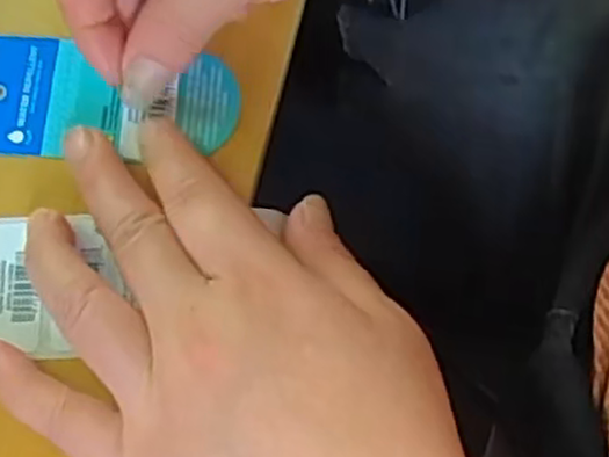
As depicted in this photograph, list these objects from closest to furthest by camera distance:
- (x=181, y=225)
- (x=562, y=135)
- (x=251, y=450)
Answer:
(x=251, y=450), (x=181, y=225), (x=562, y=135)

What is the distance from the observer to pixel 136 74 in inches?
11.63

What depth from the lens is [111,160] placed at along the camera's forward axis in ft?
0.95

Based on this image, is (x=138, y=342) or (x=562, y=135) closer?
(x=138, y=342)

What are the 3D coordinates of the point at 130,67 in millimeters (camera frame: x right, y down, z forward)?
(-59, -54, 293)

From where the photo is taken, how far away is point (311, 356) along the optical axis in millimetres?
234

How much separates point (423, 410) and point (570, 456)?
12.2cm

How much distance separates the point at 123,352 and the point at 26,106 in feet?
0.36

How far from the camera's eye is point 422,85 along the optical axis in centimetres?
39.8

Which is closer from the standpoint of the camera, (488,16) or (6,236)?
(6,236)

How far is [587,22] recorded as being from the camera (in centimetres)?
38.9

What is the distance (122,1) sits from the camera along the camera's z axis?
0.988 ft

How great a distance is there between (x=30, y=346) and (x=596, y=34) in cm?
27.1

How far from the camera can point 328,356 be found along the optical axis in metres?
0.23

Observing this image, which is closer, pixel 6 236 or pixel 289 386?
pixel 289 386

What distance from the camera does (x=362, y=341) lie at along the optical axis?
24.1 cm

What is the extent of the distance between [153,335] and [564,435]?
0.562 feet

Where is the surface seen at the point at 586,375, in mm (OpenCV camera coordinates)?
(107, 56, 335)

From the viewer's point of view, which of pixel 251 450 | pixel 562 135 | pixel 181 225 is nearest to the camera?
pixel 251 450

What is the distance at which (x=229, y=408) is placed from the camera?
234mm

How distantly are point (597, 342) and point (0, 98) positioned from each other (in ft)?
0.78

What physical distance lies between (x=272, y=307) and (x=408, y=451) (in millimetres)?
52

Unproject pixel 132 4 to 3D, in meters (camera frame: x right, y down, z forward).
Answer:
(-0.060, -0.078, 0.302)
